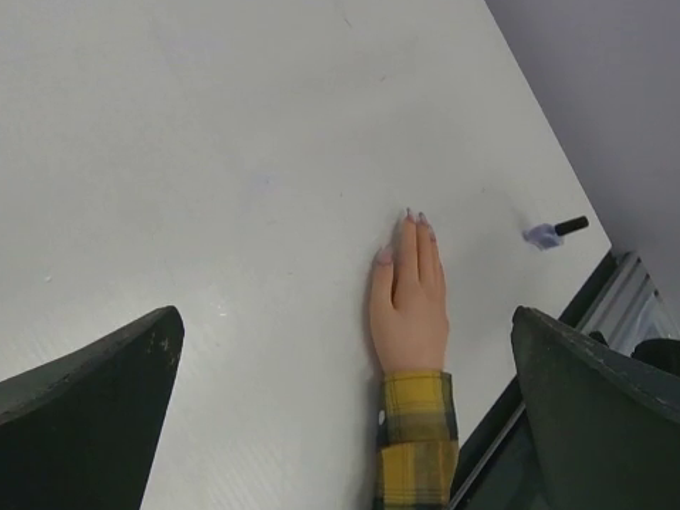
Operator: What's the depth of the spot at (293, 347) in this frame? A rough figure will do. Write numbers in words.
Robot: forty-four centimetres
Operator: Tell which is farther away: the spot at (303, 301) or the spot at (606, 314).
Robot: the spot at (606, 314)
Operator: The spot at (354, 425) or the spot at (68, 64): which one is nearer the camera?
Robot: the spot at (68, 64)
